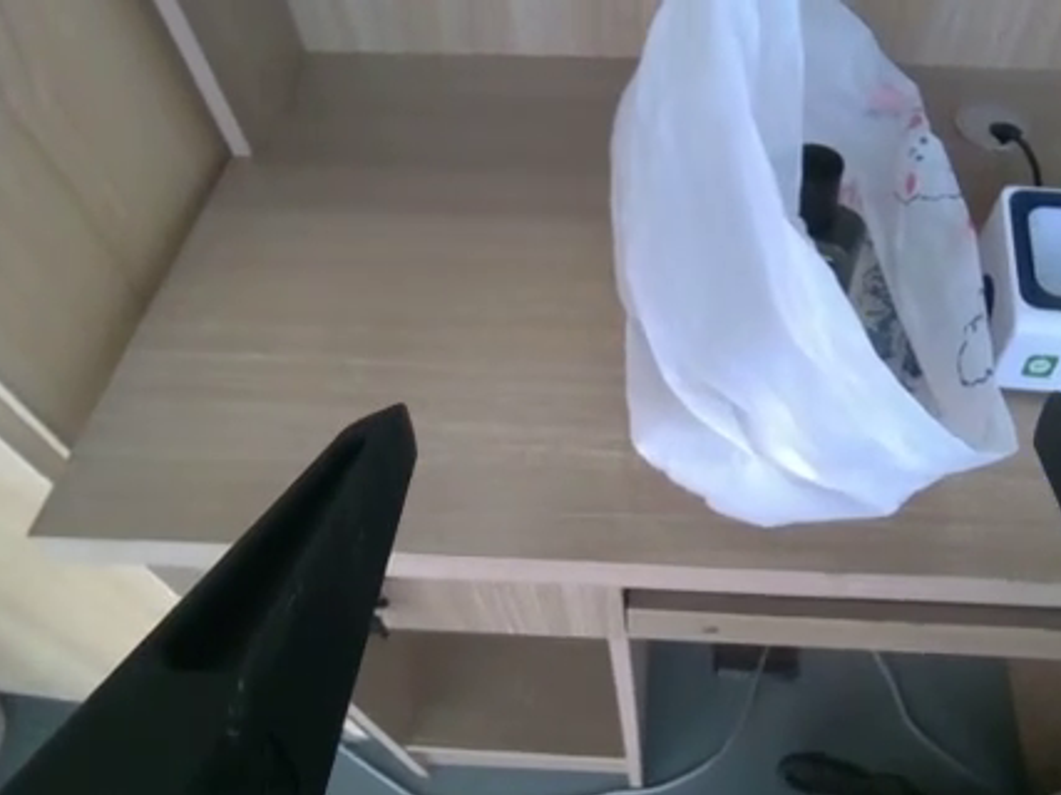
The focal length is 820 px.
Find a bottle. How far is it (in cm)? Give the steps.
Pixel: (836, 227)
Endpoints: (807, 144), (852, 279)
Apparent span = √((852 − 807)² + (279 − 144)²) = 142 px
Physical span ≈ 7.6 cm
Distance = focal length × physical span / apparent span = 820 × 7.6 / 142 = 43.9 cm
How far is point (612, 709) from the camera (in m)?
0.971
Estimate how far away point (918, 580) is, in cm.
42.6
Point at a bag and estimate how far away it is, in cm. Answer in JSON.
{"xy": [803, 433], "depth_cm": 37.1}
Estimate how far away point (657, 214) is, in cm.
41.5
